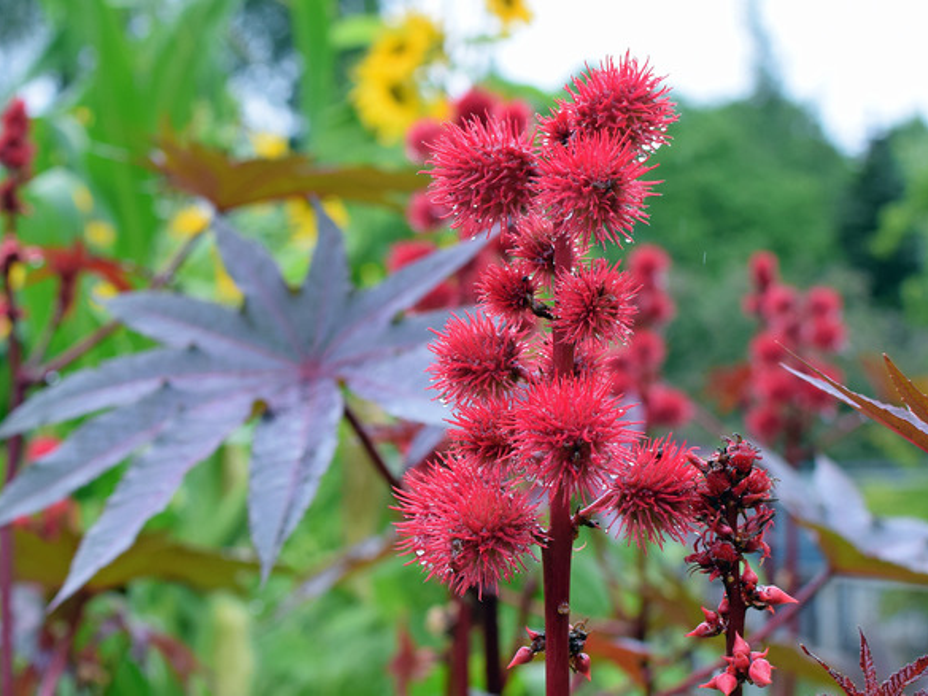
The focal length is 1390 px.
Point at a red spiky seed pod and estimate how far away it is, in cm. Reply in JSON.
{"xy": [466, 523], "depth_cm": 31.5}
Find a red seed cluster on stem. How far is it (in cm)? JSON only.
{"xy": [545, 347], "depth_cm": 32.5}
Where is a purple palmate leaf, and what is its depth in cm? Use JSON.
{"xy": [228, 388], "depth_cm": 50.6}
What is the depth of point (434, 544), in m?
0.32
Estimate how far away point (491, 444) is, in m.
0.32
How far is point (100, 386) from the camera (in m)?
0.51
